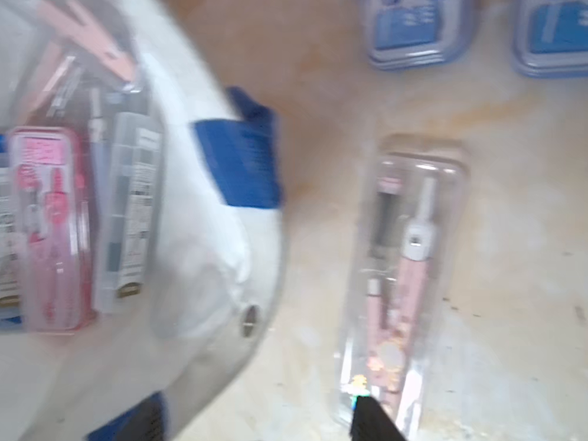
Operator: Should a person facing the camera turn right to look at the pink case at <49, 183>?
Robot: Yes
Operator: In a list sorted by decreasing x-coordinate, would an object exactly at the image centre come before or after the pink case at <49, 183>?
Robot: Before
